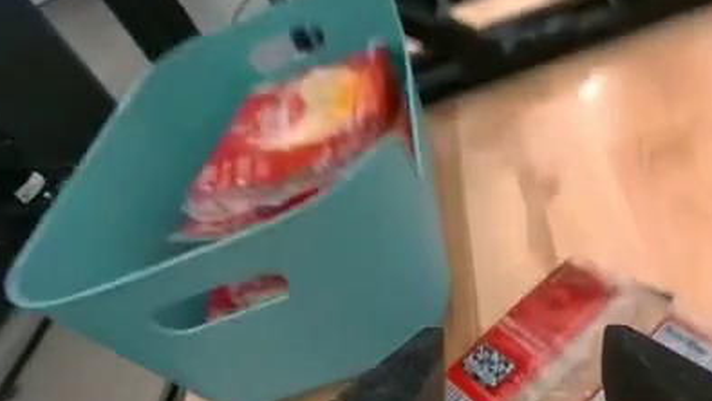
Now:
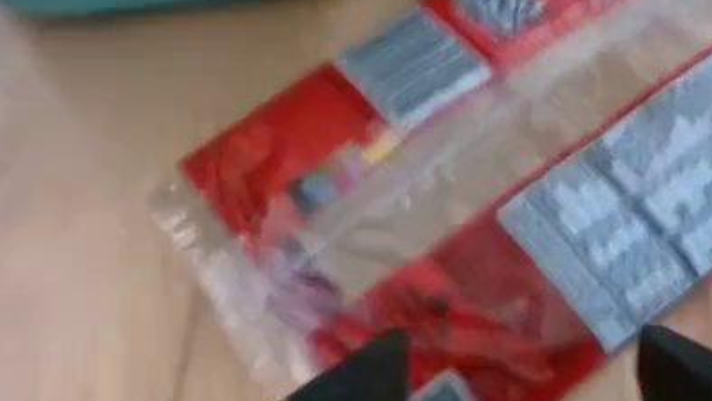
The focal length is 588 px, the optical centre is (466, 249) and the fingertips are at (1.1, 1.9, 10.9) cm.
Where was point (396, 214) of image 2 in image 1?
out of view
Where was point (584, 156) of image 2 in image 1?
out of view
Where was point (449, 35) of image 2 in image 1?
[462, 394]
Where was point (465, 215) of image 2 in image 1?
out of view
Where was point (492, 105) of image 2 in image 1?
out of view
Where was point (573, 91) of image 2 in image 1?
out of view
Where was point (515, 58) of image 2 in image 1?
out of view
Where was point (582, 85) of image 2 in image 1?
out of view
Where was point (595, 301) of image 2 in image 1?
out of view
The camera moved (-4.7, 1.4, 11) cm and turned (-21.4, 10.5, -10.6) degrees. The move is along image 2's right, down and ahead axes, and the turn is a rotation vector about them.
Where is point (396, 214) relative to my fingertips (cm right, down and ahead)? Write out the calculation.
Match in image 1: out of view, so can't triangulate
Estimated depth ≈ 13.0 cm
Right of the camera = (x − centre x) × depth ÷ focal length = (396 − 466) × 13.0 ÷ 588 = -1.5 cm
Down from the camera = (y − centre y) × depth ÷ focal length = (214 − 249) × 13.0 ÷ 588 = -0.8 cm
From the fingertips = (right, down, depth) − fingertips = (-1.5, -0.8, 13.0) − (1.1, 1.9, 10.9) = (-2.6, -2.7, 2.1) cm
Between the fingers? no
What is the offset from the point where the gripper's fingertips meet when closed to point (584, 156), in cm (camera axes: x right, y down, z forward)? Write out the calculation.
Match in image 1: out of view, so can't triangulate
Estimated depth ≈ 12.9 cm
Right of the camera = (x − centre x) × depth ÷ focal length = (584 − 466) × 12.9 ÷ 588 = 2.6 cm
Down from the camera = (y − centre y) × depth ÷ focal length = (156 − 249) × 12.9 ÷ 588 = -2.0 cm
From the fingertips = (right, down, depth) − fingertips = (2.6, -2.0, 12.9) − (1.1, 1.9, 10.9) = (1.5, -3.9, 2.0) cm
Between the fingers? no
